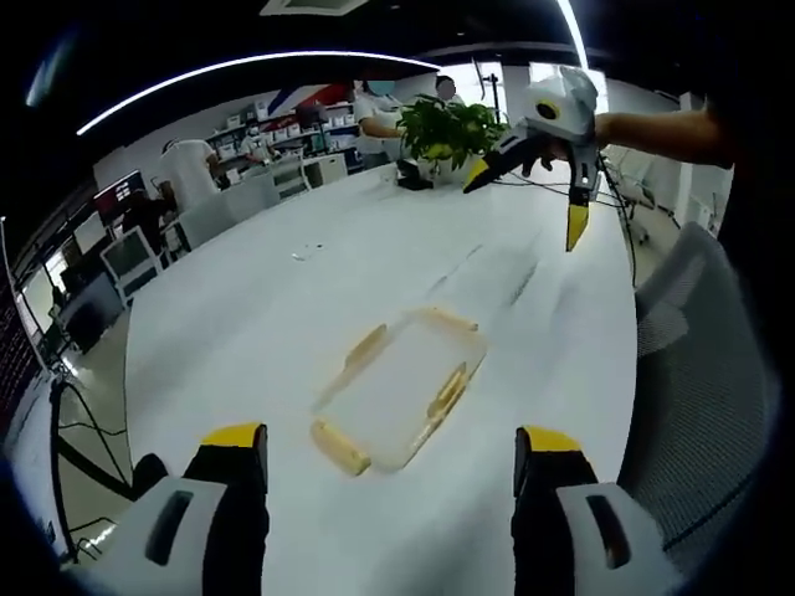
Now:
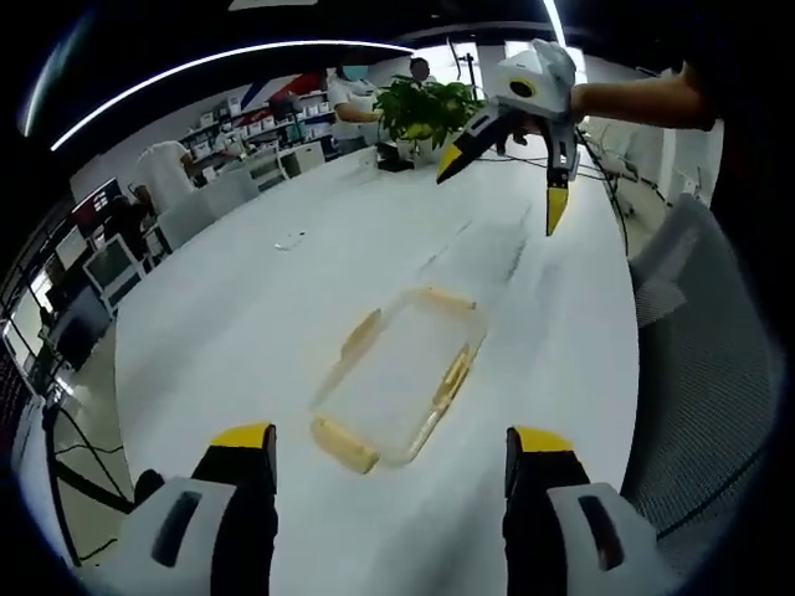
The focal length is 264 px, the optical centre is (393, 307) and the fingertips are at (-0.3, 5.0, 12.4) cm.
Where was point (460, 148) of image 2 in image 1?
[487, 163]
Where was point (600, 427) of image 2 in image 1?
[596, 448]
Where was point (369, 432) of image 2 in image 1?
[367, 439]
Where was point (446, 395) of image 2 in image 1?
[440, 410]
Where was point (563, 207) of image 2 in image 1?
[583, 225]
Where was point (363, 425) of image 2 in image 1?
[361, 431]
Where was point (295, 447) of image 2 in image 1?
[294, 448]
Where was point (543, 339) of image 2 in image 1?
[544, 360]
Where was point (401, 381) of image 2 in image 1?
[400, 394]
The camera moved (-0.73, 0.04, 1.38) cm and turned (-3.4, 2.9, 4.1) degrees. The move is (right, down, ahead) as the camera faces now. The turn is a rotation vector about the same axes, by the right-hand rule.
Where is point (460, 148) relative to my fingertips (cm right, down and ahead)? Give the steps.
Same point in image 1: (487, 163)
Lens distortion: too large to triangulate
Depth by eye: about 23.9 cm
Right of the camera: about 7.2 cm
Down from the camera: about -17.0 cm
Offset = (right, down, depth) - fingertips = (7.2, -17.0, 23.9) - (-0.3, 5.0, 12.4) = (7.5, -22.0, 11.5) cm
Between the fingers? no
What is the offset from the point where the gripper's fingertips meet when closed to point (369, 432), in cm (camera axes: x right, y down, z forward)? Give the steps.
Same point in image 1: (367, 439)
Lens distortion: small
With the camera's turn undone = (367, 439) rotated by (3.4, -2.9, -4.1) degrees = (363, 423)
Disparity in y = 423 - 432 = -9 px, too small to triangulate
Depth by eye: about 19.9 cm
Right of the camera: about -2.0 cm
Down from the camera: about 10.3 cm
Offset = (right, down, depth) - fingertips = (-2.0, 10.3, 19.9) - (-0.3, 5.0, 12.4) = (-1.7, 5.3, 7.5) cm
Between the fingers? no
